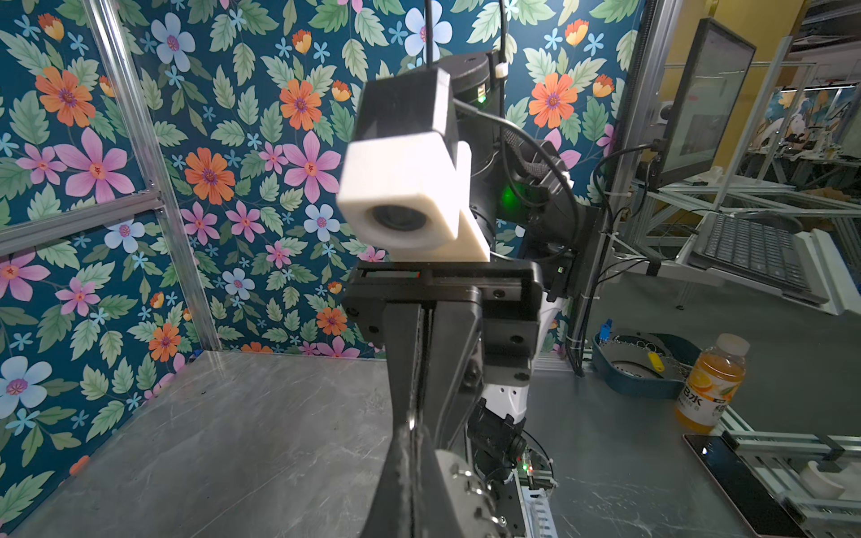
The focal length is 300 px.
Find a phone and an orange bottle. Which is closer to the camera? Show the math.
Phone: at (767, 518), depth ≈ 48.0 cm
Orange bottle: at (715, 378), depth ≈ 56.0 cm
Depths: 48.0 < 56.0
Closer: phone
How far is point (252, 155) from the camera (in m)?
0.674
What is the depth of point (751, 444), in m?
0.575
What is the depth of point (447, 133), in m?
0.092
